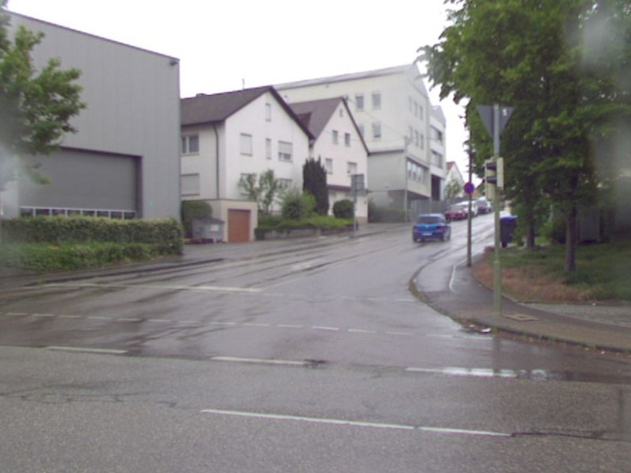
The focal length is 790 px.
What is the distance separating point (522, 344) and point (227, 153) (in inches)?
1668

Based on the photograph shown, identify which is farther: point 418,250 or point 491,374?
point 418,250

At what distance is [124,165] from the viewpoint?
147 ft

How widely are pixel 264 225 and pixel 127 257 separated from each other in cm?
2381

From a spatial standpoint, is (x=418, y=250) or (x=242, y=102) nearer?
(x=418, y=250)

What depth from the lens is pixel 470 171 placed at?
2544 centimetres

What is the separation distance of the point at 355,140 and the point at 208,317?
6141 centimetres

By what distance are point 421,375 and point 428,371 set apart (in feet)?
1.06

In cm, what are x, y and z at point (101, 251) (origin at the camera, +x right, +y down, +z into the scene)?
(-799, 55, 2976)

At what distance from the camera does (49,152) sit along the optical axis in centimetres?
2879

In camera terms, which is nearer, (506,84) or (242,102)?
(506,84)

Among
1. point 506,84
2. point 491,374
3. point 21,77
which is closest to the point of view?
point 491,374

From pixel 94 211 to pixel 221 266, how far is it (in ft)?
44.1

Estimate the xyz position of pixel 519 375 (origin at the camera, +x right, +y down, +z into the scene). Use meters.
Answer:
(2.70, 1.78, 10.37)

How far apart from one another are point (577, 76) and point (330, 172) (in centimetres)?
5702

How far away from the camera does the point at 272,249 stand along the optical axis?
47.1m

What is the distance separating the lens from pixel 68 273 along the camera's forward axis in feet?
89.6

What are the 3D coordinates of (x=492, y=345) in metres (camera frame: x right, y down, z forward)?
(3.07, 1.84, 13.60)

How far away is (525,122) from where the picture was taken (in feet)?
59.9

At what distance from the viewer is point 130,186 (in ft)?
148

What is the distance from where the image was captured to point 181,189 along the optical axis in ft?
157

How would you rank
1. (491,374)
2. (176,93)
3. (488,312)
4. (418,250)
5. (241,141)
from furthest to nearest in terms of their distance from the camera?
(241,141), (176,93), (418,250), (488,312), (491,374)

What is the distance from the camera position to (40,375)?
33.6ft
